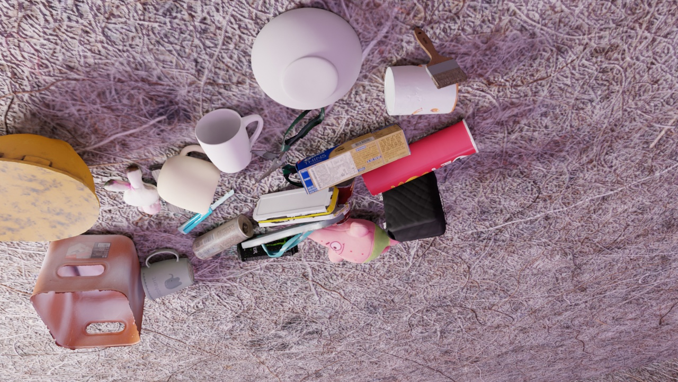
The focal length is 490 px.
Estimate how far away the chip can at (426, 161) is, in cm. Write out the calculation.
Edge pixels: (364, 181), (472, 135)
Real size across the line of sight: about 22.9 cm
Size in pixels = sqrt((472 - 364)^2 + (181 - 135)^2) = 117 px
Depth = focal length * real size / size in pixels = 490 * 22.9 / 117 = 95.9 cm
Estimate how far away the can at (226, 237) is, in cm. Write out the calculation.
Edge pixels: (193, 252), (251, 222)
Real size across the line of sight: about 14.4 cm
Size in pixels = sqrt((251 - 193)^2 + (252 - 222)^2) = 65 px
Depth = focal length * real size / size in pixels = 490 * 14.4 / 65 = 108.6 cm
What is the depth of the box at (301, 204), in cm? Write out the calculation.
Edge pixels: (253, 211), (349, 199)
Real size across the line of sight: about 19.2 cm
Size in pixels = sqrt((349 - 253)^2 + (211 - 199)^2) = 97 px
Depth = focal length * real size / size in pixels = 490 * 19.2 / 97 = 97.0 cm
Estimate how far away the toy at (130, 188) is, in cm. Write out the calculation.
Edge pixels: (125, 169), (160, 209)
Real size across the line of sight: about 10.3 cm
Size in pixels = sqrt((160 - 125)^2 + (209 - 169)^2) = 53 px
Depth = focal length * real size / size in pixels = 490 * 10.3 / 53 = 95.2 cm
